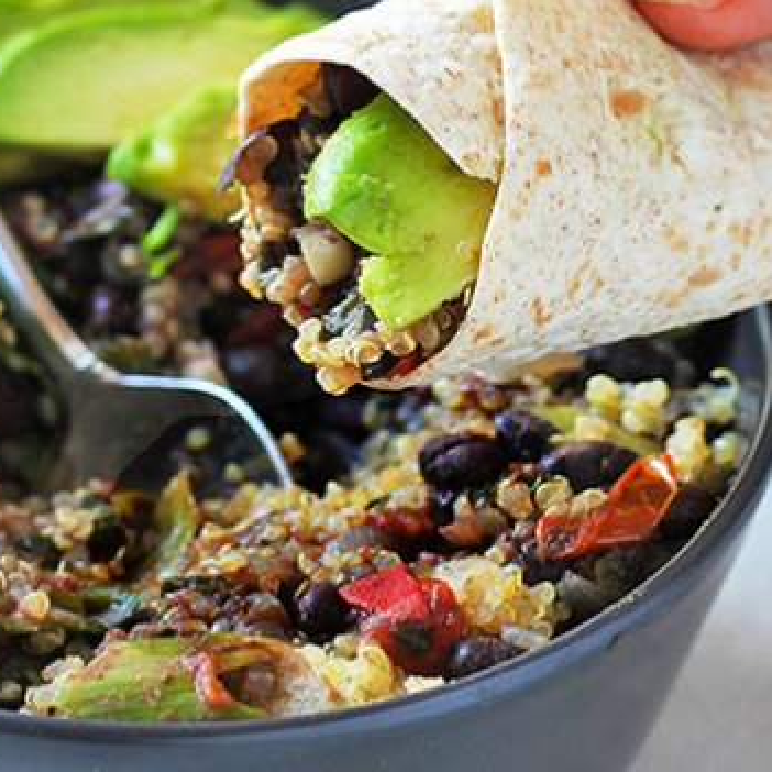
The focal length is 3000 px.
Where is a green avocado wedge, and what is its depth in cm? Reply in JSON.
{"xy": [113, 73], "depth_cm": 49.7}
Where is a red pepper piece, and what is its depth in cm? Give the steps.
Pixel: (614, 513)
Edges: (542, 555), (676, 476)
Size in the image = √((676 − 542)² + (555 − 476)²) = 156 px
Real size ≈ 2.1 cm
Distance from the camera = focal length × real size ÷ size in the image = 3000 × 2.1 ÷ 156 = 40.4 cm
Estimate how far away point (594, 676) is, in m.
0.389
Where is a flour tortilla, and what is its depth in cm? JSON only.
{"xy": [638, 124], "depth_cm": 40.1}
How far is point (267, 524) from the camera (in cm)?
41.9
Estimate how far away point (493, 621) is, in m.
0.394
